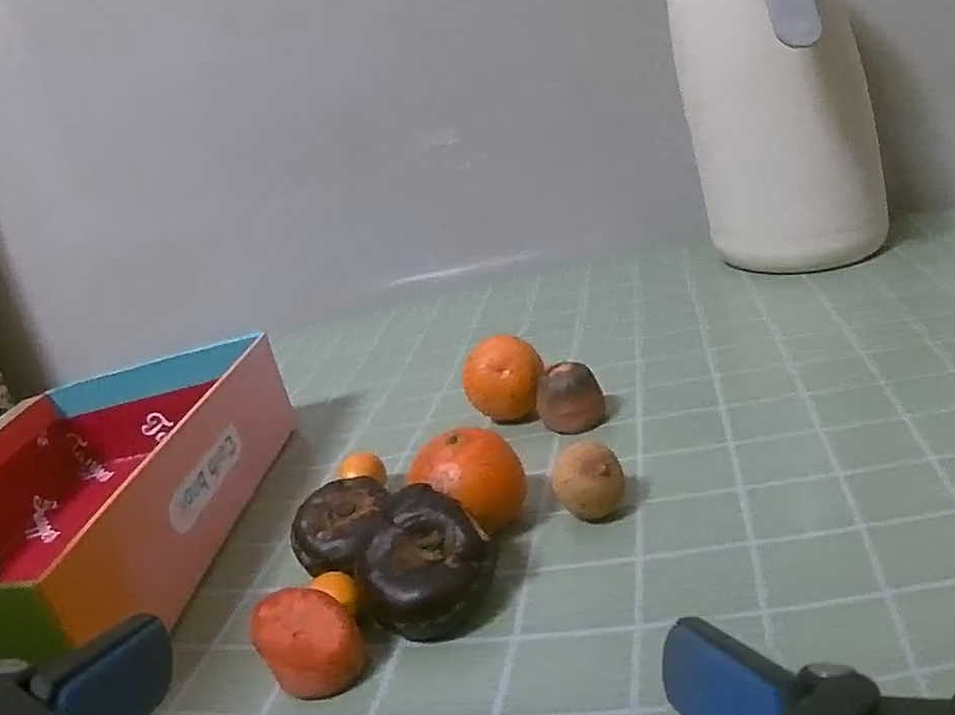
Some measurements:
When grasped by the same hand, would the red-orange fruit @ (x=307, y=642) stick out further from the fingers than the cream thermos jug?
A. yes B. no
B.
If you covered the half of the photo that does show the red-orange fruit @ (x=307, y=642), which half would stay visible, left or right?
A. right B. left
A.
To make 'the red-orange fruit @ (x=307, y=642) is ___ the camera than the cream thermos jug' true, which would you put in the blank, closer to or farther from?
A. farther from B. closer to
B.
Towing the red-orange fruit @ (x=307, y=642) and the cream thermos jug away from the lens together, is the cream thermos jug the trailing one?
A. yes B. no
B.
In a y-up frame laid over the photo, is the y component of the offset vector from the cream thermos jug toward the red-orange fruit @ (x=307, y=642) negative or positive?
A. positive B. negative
B.
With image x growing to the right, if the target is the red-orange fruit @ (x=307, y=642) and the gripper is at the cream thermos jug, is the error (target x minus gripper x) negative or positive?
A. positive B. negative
B.
